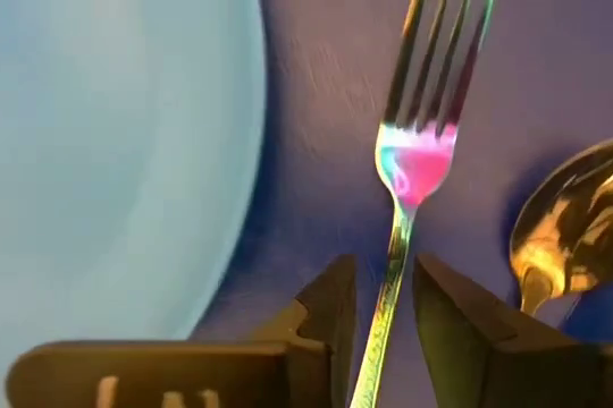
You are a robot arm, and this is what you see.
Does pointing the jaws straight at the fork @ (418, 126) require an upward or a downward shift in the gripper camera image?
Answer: up
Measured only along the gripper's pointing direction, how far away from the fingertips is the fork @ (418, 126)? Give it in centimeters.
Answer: 2.8
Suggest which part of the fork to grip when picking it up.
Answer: its handle, away from the tines
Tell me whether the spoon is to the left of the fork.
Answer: No, the spoon is to the right of the fork.
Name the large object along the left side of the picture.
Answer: a light blue plate
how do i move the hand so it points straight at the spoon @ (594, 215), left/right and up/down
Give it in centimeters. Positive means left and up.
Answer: -6.4, 1.5
